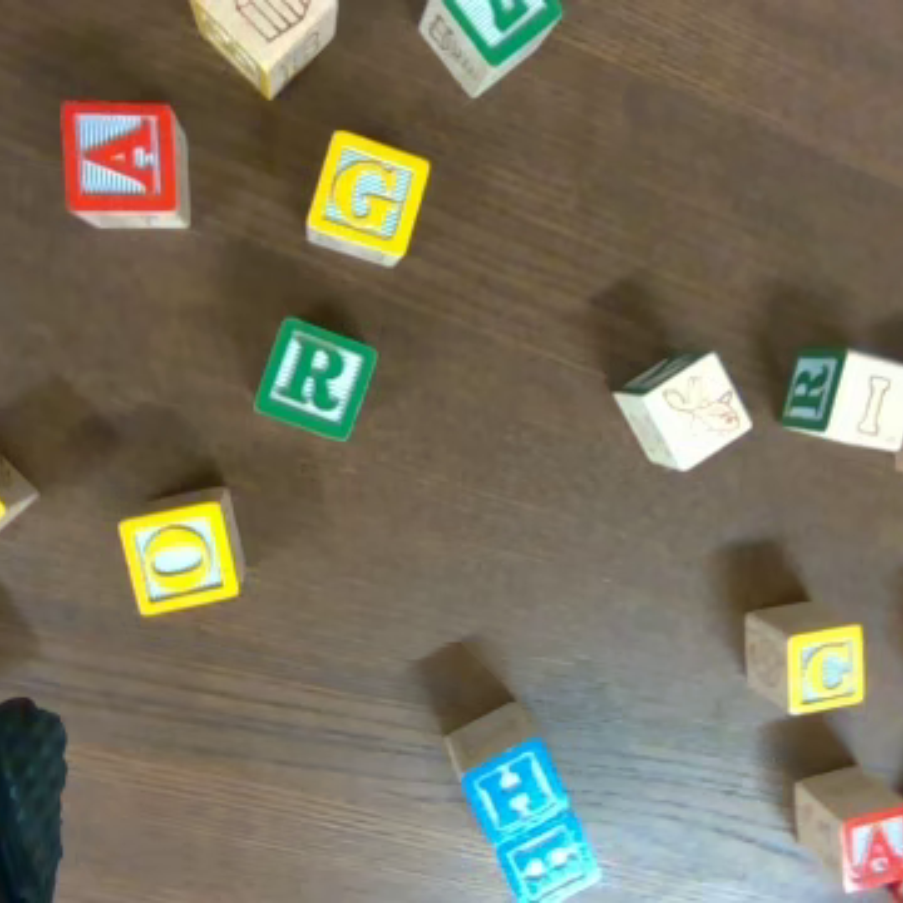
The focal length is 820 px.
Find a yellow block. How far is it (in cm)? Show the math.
Pixel: (826, 686)
Opposite edges: (820, 629), (832, 709)
Apparent size = √((832 - 820)² + (709 - 629)²) = 81 px
Physical size ≈ 3.0 cm
Distance from the camera = focal length · physical size / apparent size = 820 · 3.0 / 81 = 30.4 cm
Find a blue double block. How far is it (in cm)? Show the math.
Pixel: (515, 788)
Opposite edges: (495, 845), (570, 808)
Apparent size = √((570 - 495)² + (845 - 808)²) = 84 px
Physical size ≈ 2.8 cm
Distance from the camera = focal length · physical size / apparent size = 820 · 2.8 / 84 = 27.3 cm
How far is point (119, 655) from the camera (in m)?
0.28
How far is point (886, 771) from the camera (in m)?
0.34
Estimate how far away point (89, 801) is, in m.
0.28
